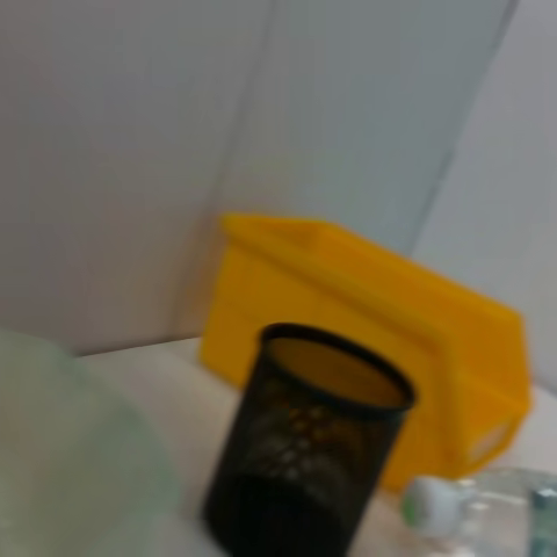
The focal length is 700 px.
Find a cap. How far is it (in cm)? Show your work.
Pixel: (433, 499)
Opposite edges: (401, 503), (462, 510)
Size in pixels = √((462 − 401)² + (510 − 503)²) = 61 px
Actual size ≈ 3.2 cm
Depth = focal length × actual size / size in pixels = 700 × 3.2 / 61 = 36.7 cm
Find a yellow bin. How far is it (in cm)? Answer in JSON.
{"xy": [291, 269], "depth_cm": 46.8}
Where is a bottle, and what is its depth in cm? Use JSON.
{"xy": [511, 511], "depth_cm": 38.8}
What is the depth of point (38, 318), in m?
0.45
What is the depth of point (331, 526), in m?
0.34
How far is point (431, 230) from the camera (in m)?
0.84
